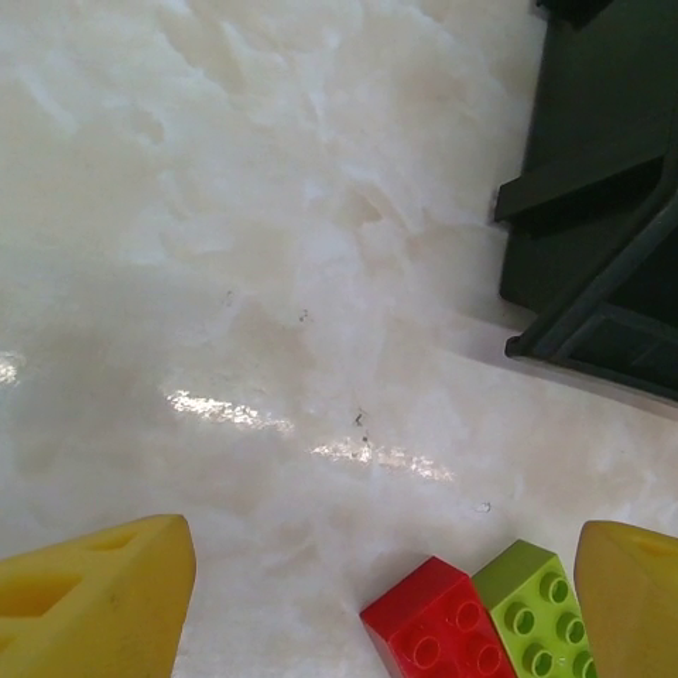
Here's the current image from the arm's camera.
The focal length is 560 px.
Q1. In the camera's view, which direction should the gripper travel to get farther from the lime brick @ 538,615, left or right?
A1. Left

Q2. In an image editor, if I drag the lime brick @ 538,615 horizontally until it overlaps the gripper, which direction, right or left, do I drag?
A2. Left

